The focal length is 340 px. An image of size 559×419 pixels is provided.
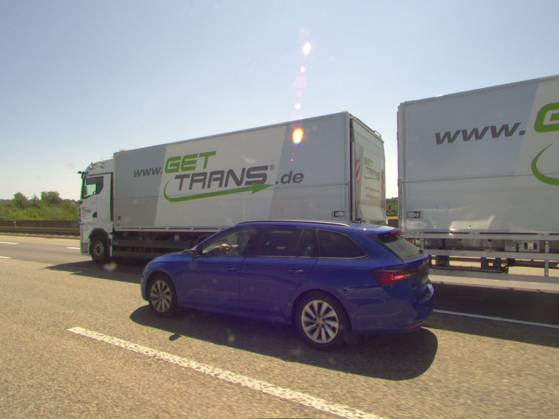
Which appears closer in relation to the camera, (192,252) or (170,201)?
(192,252)

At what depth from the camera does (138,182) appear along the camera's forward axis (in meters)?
10.8

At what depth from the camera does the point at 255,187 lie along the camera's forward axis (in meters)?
8.41

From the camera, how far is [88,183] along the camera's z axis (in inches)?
492

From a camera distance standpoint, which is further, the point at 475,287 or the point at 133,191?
the point at 133,191

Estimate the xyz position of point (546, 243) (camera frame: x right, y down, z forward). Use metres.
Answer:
(4.52, 0.56, 5.76)

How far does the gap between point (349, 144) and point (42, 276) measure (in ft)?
28.5

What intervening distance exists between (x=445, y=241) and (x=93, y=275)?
8767mm

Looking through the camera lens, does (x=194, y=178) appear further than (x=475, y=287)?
Yes

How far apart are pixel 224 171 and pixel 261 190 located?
1280 millimetres

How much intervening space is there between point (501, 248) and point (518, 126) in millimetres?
2083

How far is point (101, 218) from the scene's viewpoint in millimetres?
11854

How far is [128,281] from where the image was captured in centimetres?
831

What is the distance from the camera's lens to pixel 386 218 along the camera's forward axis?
8.81 m

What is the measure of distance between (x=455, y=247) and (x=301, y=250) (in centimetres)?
387

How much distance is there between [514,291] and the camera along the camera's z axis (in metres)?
7.24

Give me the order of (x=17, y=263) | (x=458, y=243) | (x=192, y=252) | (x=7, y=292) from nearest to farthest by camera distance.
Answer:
(x=192, y=252) → (x=458, y=243) → (x=7, y=292) → (x=17, y=263)

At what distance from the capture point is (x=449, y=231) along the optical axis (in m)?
6.08

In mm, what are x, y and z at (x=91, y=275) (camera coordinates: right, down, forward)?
(-5115, 1732, 9321)

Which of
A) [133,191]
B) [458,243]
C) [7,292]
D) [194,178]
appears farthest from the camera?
[133,191]

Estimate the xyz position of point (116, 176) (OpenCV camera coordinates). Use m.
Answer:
(-5.32, -1.04, 11.25)

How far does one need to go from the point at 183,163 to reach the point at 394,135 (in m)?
5.77

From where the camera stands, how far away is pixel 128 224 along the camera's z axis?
1099cm
